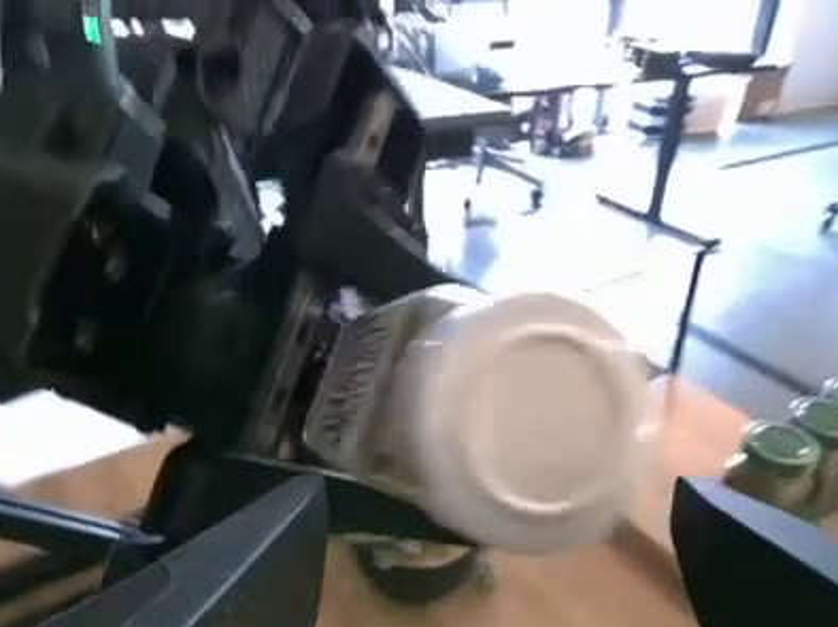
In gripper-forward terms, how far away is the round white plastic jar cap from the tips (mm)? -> 33
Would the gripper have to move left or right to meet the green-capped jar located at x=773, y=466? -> right
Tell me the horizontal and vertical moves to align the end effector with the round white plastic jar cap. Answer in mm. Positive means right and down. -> +6, -7
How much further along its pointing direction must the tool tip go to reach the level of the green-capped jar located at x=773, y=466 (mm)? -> 288
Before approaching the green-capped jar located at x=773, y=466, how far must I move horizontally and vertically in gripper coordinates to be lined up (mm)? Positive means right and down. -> +198, +143
